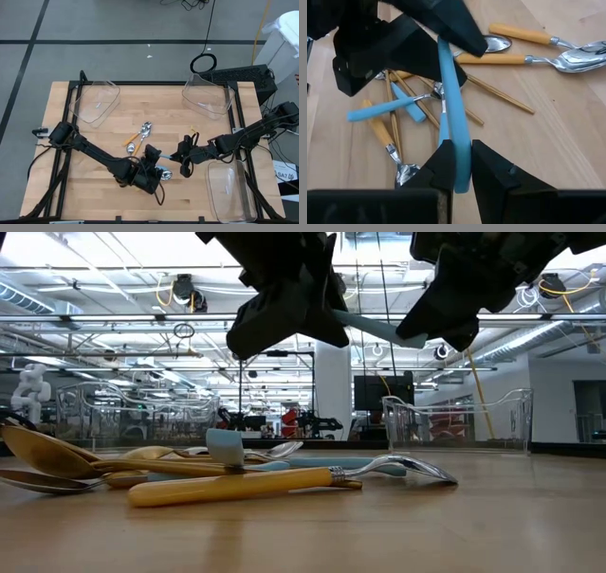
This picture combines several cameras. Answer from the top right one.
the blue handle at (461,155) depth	98 millimeters
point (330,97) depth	317 millimeters
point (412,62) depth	138 millimeters
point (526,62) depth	271 millimeters
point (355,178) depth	234 millimeters
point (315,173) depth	247 millimeters
